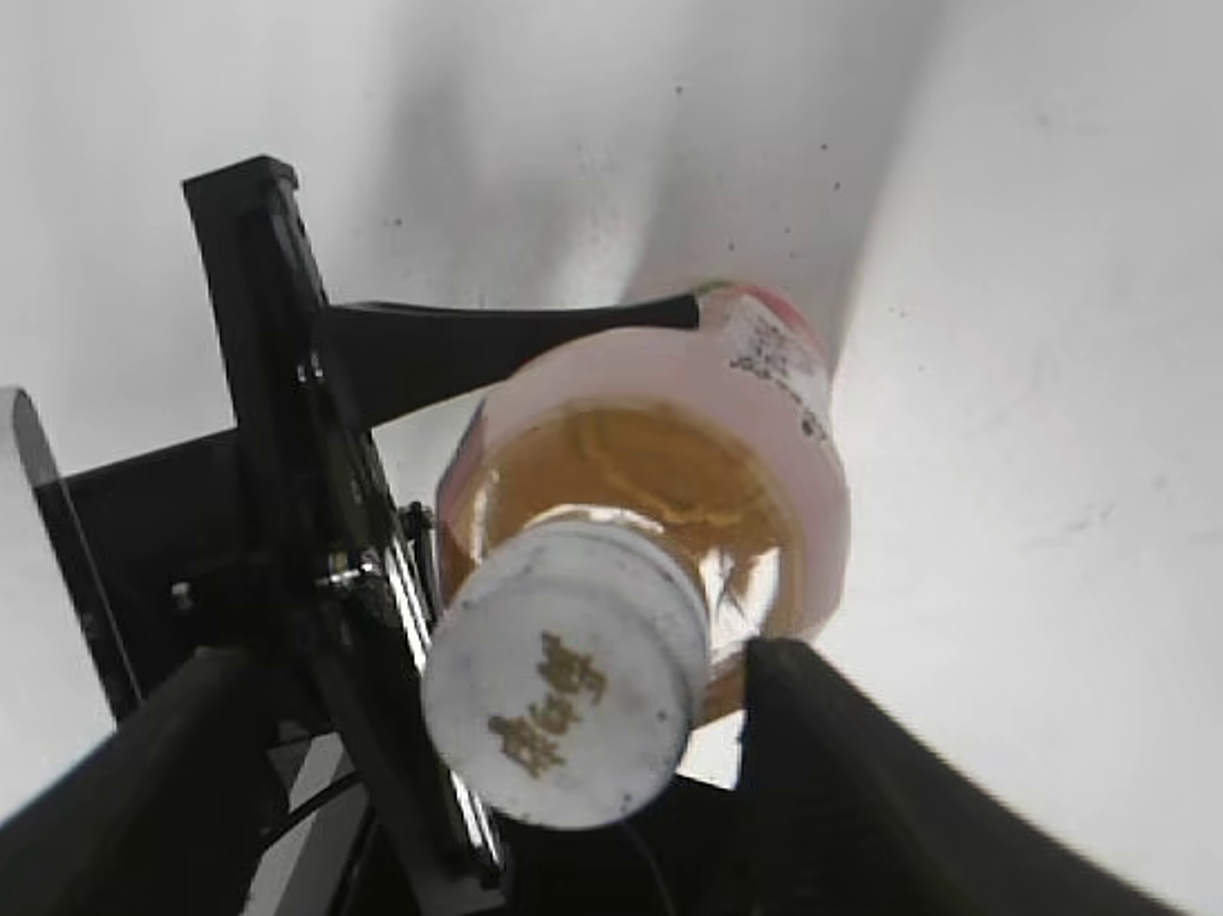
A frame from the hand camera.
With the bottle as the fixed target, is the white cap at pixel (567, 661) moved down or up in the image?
up
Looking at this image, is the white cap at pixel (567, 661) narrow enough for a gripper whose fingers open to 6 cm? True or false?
true
